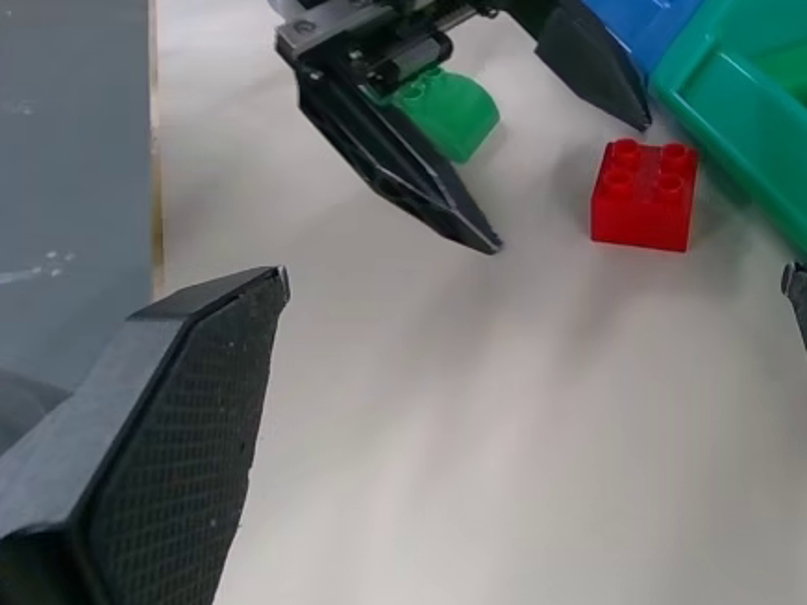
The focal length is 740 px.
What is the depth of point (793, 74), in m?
0.24
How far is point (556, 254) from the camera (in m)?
0.24
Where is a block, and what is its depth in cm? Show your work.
Pixel: (645, 195)
Edges: (637, 247), (649, 147)
Size in the image = √((649 − 637)² + (247 − 147)²) = 101 px
Real size ≈ 3.4 cm
Depth = focal length × real size / size in the image = 740 × 3.4 / 101 = 24.9 cm
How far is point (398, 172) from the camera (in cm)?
21.4
